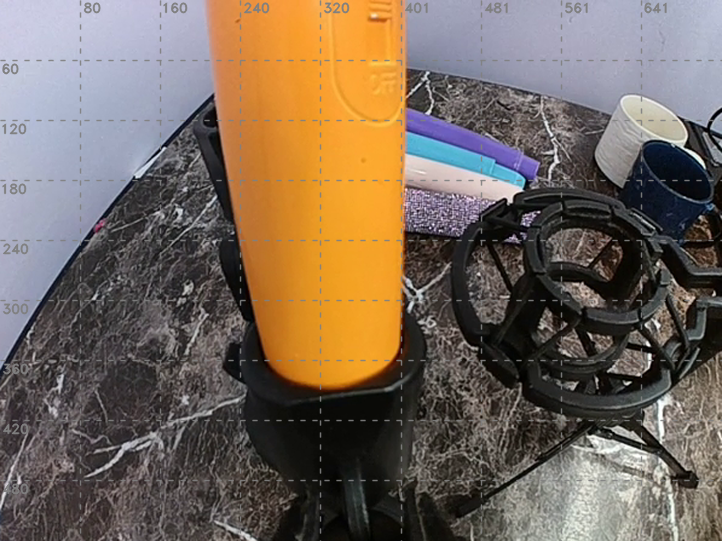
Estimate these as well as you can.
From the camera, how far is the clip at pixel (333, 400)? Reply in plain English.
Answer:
From where the picture was taken, the clip at pixel (333, 400) is about 2.9 in away.
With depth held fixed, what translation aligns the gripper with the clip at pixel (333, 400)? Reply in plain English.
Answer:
To point right at the clip at pixel (333, 400), I need to shift 0.2 in left and 1.5 in up.
